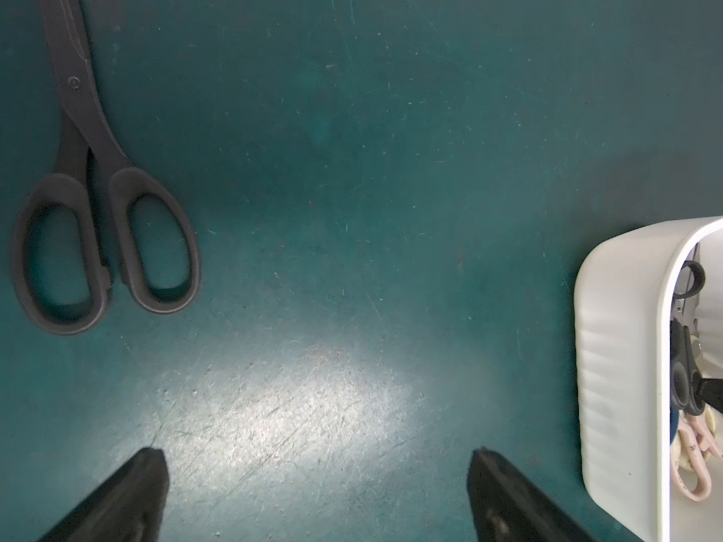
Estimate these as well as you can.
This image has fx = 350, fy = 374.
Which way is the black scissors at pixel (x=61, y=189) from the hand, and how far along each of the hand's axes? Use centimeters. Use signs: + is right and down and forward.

[-10.9, -5.2, +8.4]

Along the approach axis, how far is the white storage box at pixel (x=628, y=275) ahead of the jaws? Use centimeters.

14.5

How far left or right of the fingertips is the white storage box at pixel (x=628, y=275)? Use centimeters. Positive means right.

+20.8

